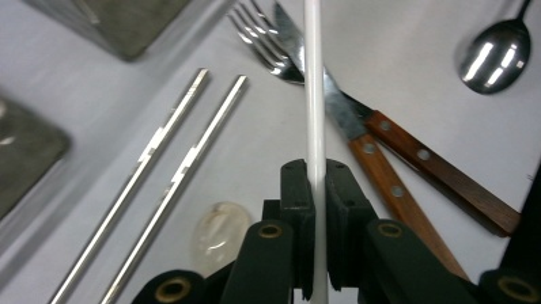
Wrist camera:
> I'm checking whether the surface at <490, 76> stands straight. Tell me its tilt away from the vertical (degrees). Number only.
60
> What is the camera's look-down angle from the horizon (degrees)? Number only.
71
